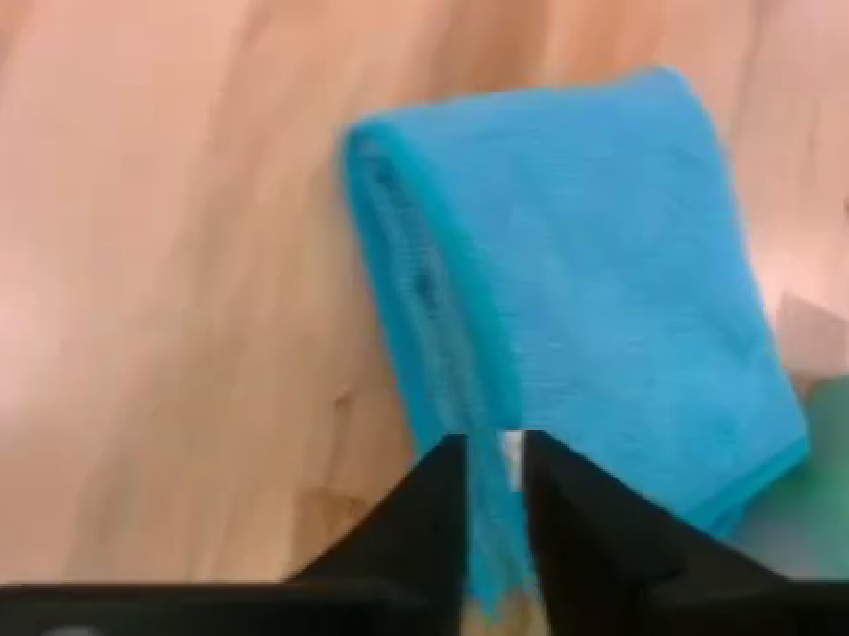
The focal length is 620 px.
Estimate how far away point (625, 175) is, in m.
0.167
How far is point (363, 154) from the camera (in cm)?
16.0
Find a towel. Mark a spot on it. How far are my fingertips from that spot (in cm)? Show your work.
Where the fingertips would meet: at (491, 461), depth ≈ 11.0 cm
Towel: at (540, 200), depth ≈ 15.6 cm
Forward = object depth - fingertip depth = 15.6 - 11.0 = 4.6 cm
Right of the fingertips ≈ 1.7 cm
Down from the fingertips ≈ -5.7 cm
Total distance = √(forward² + right² + down²) = √(4.6² + 1.7² + (-5.7)²) = 7.5 cm
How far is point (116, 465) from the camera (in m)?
0.146
